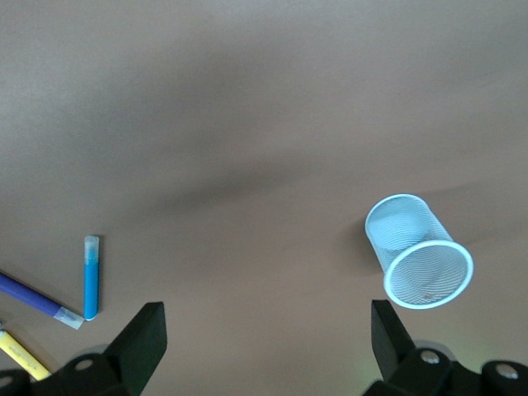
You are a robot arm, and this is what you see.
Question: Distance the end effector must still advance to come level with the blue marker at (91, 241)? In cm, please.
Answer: 25 cm more.

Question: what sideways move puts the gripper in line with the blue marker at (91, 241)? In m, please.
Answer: 0.23 m to the left, roughly.

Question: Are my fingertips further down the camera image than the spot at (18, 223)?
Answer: Yes.

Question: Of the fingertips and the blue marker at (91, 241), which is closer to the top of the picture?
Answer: The blue marker at (91, 241) is closer to the top edge than the fingertips.

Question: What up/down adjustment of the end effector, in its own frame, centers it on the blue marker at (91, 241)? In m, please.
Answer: It's 0.04 m down in the gripper's frame.

